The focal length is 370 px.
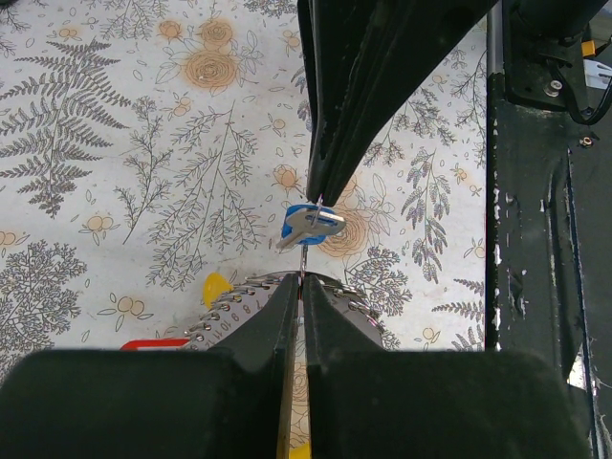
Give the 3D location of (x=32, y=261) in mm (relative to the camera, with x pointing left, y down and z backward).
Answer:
(174, 17, -232)

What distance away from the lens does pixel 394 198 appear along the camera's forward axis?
0.899ft

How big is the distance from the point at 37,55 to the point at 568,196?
43.1cm

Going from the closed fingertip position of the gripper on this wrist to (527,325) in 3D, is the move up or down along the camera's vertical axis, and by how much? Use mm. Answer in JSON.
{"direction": "down", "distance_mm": 43}

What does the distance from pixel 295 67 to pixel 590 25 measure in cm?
30.9

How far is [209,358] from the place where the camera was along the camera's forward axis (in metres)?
0.034

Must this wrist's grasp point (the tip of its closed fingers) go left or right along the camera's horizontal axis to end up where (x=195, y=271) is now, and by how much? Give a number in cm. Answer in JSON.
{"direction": "left", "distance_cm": 6.9}

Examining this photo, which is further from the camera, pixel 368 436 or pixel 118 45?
pixel 118 45

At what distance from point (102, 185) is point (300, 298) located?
0.640ft

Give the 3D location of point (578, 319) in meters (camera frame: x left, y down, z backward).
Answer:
(-0.184, 0.058, -0.250)

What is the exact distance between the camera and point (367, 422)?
3.0 centimetres

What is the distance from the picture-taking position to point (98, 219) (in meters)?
0.246

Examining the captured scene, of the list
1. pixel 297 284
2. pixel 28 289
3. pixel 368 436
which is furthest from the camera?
pixel 28 289

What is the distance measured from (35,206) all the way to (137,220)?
0.068 metres

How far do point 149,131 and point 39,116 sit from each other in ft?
0.265

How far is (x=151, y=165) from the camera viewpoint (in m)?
0.265

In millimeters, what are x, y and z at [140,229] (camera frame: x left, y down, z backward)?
(112, -3, -247)

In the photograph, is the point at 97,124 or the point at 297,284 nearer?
the point at 297,284

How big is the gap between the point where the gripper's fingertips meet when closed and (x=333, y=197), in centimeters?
3.6

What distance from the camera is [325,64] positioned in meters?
0.100

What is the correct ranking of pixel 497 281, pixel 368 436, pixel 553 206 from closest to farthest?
pixel 368 436
pixel 497 281
pixel 553 206

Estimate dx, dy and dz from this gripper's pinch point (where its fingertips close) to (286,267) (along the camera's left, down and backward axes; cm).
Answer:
(1.1, 0.3, -9.7)

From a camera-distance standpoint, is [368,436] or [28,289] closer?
[368,436]

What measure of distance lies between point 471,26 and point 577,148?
28.4cm

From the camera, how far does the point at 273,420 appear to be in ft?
0.188

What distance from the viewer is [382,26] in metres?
0.089

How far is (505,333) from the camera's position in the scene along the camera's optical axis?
0.244 metres
